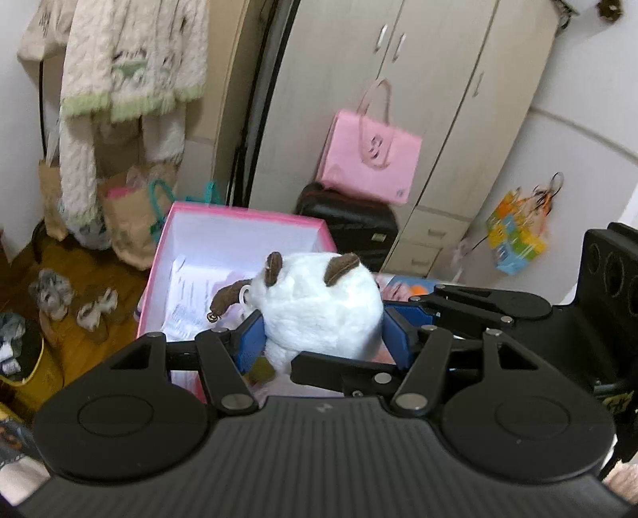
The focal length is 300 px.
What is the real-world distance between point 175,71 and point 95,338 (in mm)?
959

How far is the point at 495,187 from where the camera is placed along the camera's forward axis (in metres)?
1.20

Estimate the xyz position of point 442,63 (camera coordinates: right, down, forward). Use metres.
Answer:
(0.433, -0.655, 0.863)

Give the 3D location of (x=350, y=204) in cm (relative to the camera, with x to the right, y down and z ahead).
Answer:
(9.6, -14.3, 101.0)

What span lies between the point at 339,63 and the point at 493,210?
913mm

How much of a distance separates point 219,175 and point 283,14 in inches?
29.06

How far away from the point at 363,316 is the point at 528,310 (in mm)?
105

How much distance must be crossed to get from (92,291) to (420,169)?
1.43 meters

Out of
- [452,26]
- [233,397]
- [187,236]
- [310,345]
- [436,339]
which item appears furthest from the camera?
[452,26]

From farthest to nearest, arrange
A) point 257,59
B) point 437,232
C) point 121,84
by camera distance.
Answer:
1. point 437,232
2. point 257,59
3. point 121,84

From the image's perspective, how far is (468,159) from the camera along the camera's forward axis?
43.73 inches

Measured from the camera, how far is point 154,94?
0.67m

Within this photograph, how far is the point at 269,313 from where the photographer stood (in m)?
0.14

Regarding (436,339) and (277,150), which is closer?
(436,339)

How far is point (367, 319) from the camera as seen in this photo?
0.14 metres

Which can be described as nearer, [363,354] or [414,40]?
[363,354]

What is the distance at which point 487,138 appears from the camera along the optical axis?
41.36 inches

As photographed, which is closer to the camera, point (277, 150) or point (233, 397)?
point (233, 397)

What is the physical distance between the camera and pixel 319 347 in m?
0.13

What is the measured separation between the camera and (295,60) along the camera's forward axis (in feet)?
2.76

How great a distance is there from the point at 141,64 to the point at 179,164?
595 millimetres

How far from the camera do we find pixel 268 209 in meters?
1.18

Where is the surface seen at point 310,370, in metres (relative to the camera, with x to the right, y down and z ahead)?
(-0.005, 0.054, 0.122)
